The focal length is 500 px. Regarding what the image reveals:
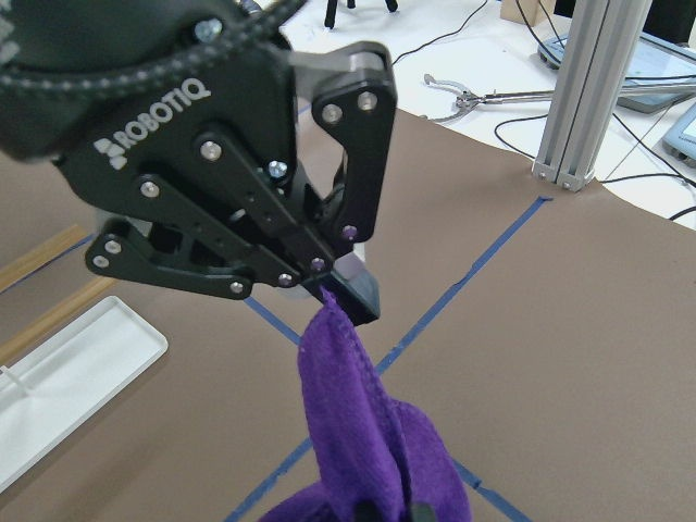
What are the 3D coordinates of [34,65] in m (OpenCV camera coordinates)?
(-0.073, -0.045, 0.117)

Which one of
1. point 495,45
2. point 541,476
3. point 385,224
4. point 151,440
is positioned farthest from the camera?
point 495,45

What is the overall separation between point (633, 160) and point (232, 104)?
863 millimetres

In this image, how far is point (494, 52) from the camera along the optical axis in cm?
111.3

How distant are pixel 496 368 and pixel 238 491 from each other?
9.96 inches

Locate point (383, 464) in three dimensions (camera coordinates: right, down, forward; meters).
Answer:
(0.011, 0.066, 0.162)

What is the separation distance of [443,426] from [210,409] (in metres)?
0.21

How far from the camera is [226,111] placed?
5.38 inches

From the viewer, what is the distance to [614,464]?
40.7 centimetres

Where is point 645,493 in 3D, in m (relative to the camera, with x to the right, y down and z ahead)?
(0.231, 0.183, 0.391)

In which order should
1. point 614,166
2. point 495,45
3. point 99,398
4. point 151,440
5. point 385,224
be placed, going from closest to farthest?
1. point 151,440
2. point 99,398
3. point 385,224
4. point 614,166
5. point 495,45

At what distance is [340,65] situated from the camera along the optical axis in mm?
136

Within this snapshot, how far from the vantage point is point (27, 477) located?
0.43m

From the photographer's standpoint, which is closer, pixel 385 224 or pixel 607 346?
pixel 607 346

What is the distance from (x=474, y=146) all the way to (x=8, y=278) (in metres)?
0.61

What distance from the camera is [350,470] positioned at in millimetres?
163

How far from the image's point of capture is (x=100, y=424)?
18.19 inches

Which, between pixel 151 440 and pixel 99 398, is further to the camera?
pixel 99 398

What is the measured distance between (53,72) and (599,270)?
0.55m

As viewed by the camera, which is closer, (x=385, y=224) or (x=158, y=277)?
(x=158, y=277)

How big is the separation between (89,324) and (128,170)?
46.0cm

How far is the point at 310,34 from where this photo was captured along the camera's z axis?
4.050 feet

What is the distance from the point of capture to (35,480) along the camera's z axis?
16.98 inches
